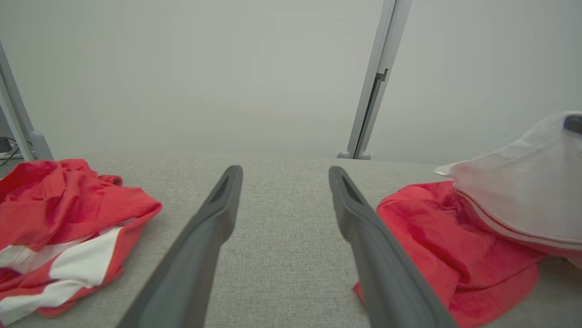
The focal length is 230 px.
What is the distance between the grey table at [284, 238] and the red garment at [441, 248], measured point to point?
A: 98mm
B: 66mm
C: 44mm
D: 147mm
D
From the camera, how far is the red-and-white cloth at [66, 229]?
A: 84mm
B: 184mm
B
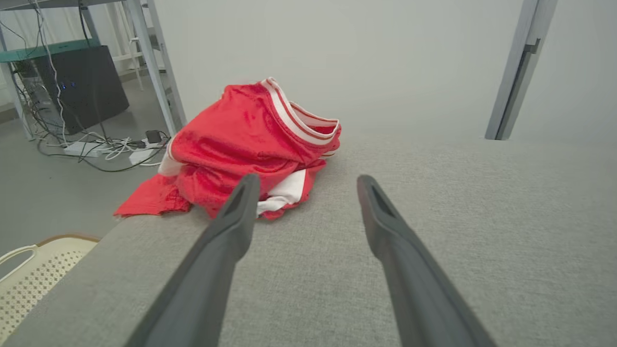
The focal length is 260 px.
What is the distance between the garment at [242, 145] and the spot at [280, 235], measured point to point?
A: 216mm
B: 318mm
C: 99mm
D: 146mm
C
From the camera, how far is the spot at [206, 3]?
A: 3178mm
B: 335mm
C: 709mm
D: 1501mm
C
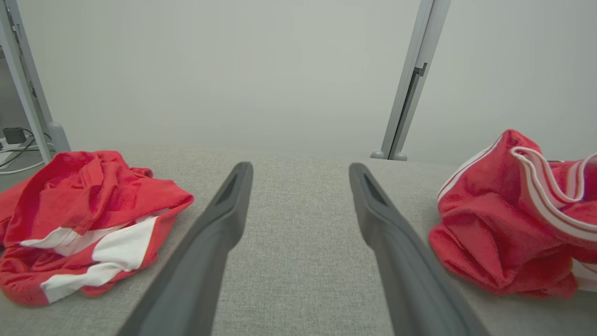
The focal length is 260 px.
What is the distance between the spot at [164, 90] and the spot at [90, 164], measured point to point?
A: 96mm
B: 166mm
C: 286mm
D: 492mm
D
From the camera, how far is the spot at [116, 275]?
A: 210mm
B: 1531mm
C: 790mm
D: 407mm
A
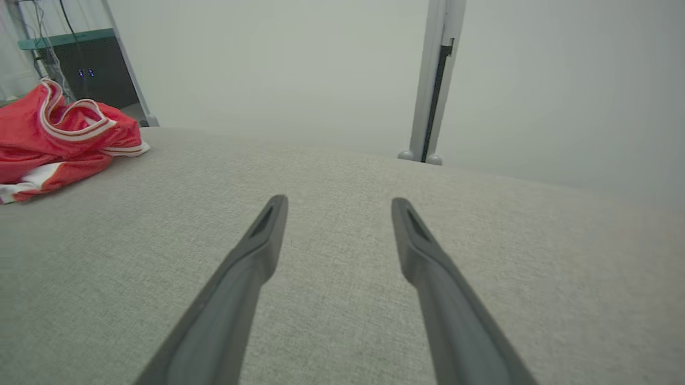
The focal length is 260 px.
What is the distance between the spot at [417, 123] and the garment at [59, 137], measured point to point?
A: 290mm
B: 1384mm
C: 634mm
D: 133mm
C
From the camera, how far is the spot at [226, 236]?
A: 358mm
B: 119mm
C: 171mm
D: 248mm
D
